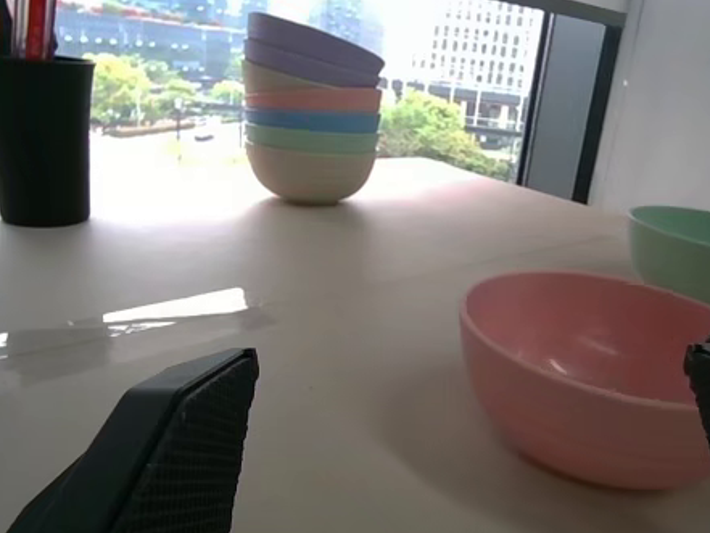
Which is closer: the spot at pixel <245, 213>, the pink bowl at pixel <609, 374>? Comparing the spot at pixel <245, 213> and the pink bowl at pixel <609, 374>, the smaller distance from the camera belongs to the pink bowl at pixel <609, 374>.
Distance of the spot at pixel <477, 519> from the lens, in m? From the lens, the spot at pixel <477, 519> is about 0.209 metres away.
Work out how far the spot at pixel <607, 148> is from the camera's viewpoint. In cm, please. The distance between the lens and the spot at pixel <607, 148> is 123.0 centimetres.
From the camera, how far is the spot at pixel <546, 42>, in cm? Measured from the camera, the spot at pixel <546, 42> is 122.6 centimetres away.
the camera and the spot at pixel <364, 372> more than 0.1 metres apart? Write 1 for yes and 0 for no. 1
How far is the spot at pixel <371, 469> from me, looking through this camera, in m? The spot at pixel <371, 469> has a depth from the camera of 0.233 metres.
